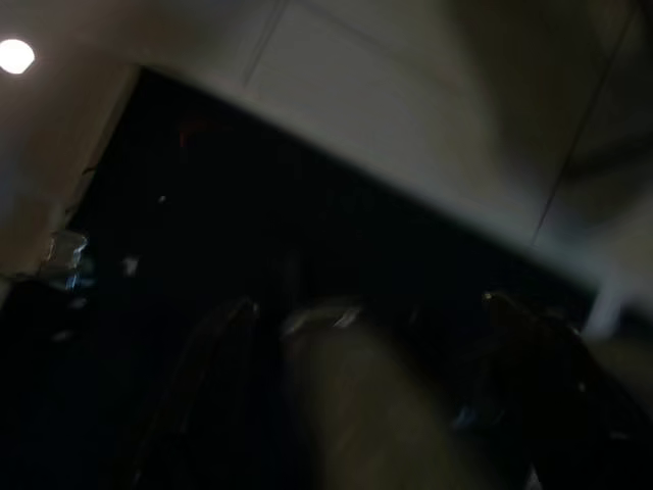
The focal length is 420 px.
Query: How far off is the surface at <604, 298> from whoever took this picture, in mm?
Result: 808 millimeters
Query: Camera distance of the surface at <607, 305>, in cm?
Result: 80.8 centimeters
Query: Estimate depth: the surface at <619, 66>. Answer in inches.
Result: 33.6 inches
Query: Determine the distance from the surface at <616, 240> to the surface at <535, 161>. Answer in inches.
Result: 9.1 inches
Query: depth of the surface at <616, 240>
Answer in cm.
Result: 83.9 centimeters
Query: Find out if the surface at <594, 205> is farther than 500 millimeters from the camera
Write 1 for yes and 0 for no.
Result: 1
